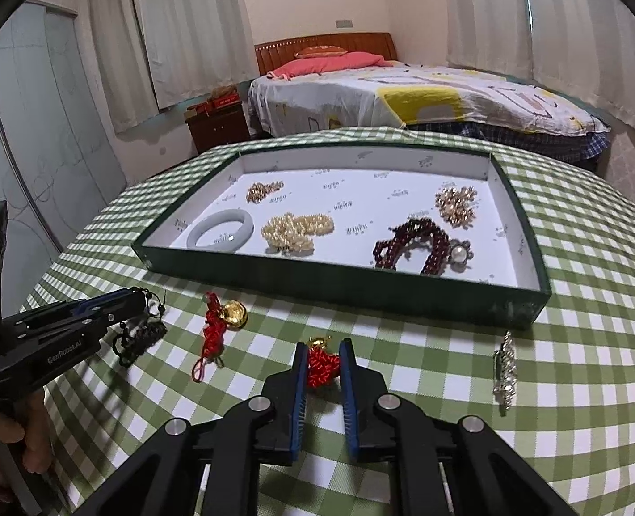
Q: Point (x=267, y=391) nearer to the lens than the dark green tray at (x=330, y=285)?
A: yes
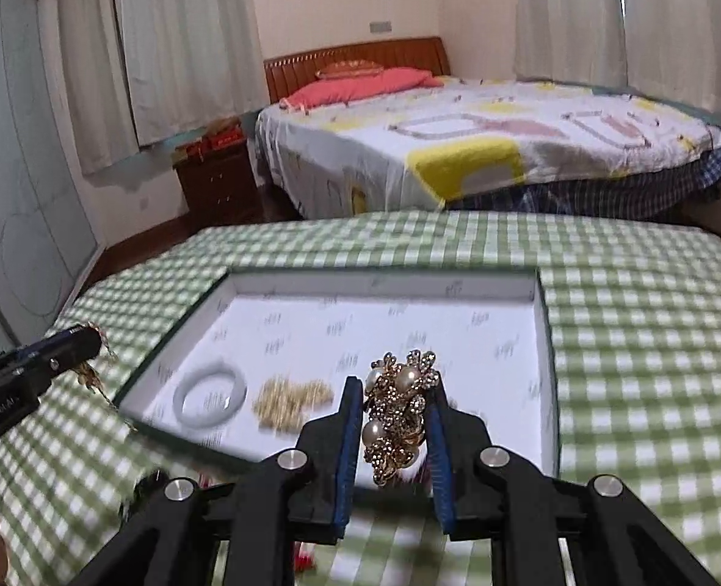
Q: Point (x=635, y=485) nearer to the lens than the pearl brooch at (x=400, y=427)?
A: no
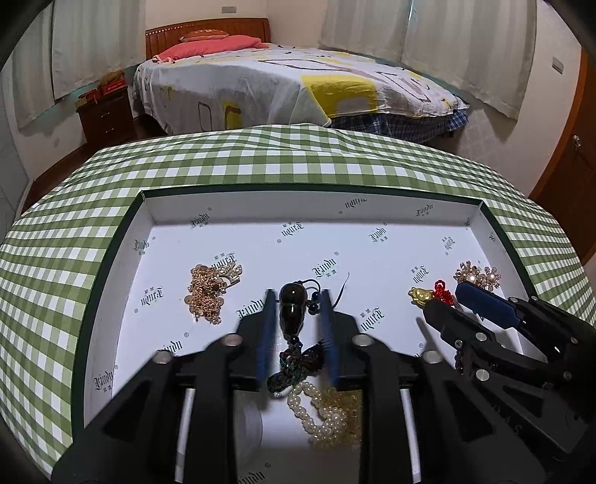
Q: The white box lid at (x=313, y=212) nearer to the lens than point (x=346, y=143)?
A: yes
